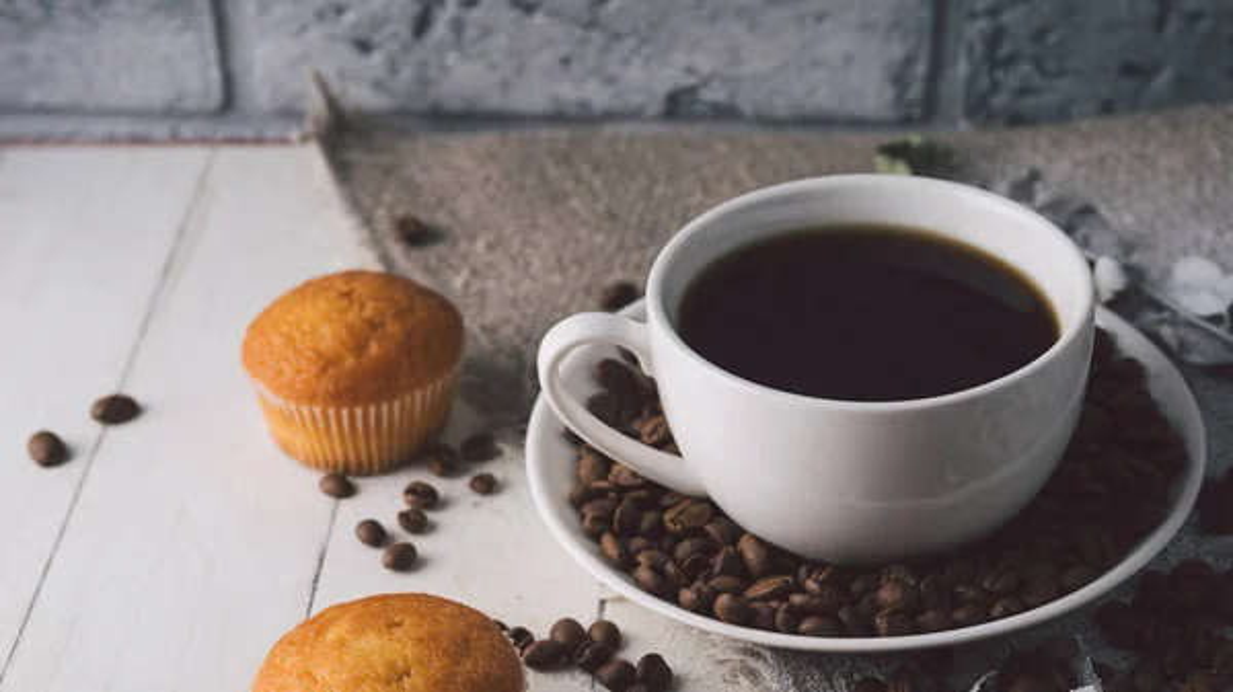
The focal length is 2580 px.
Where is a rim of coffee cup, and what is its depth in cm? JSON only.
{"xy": [882, 181], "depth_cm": 59.8}
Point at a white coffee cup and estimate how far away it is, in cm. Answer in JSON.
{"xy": [851, 442], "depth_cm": 53.9}
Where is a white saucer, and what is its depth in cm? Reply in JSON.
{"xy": [588, 553], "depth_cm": 57.4}
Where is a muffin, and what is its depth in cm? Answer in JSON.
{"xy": [354, 368], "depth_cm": 62.8}
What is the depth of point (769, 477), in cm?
55.4
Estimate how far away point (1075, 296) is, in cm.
55.9
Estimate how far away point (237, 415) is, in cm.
67.5
